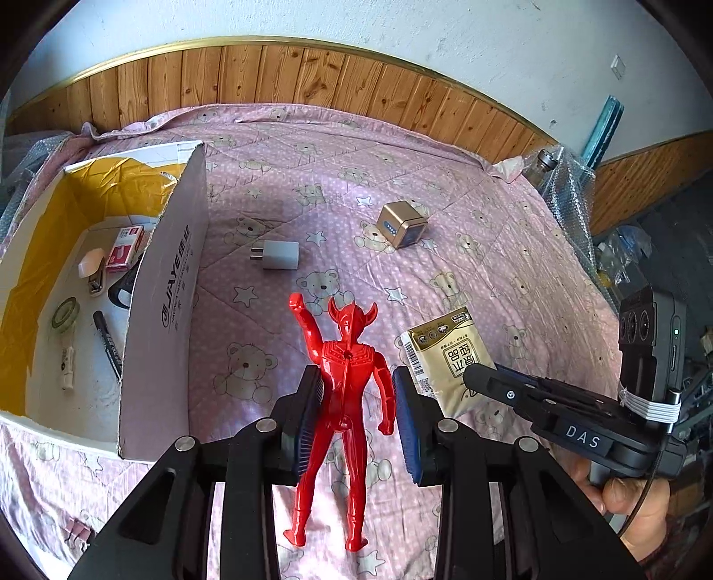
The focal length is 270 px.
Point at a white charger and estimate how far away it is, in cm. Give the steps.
Position in the image: (278, 254)
Endpoints: (273, 270), (275, 240)
Size in pixels = √((275 − 273)² + (270 − 240)²) = 30 px
True size ≈ 3.5 cm
Depth = focal length × true size / size in pixels = 270 × 3.5 / 30 = 31.5 cm
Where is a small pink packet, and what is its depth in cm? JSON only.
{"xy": [124, 247], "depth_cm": 24.6}
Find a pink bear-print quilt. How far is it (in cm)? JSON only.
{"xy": [276, 169], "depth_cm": 40.8}
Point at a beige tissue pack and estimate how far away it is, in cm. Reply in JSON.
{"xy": [448, 357], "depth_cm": 18.1}
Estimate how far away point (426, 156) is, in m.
0.633
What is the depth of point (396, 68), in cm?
46.2
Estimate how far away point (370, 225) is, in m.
0.400
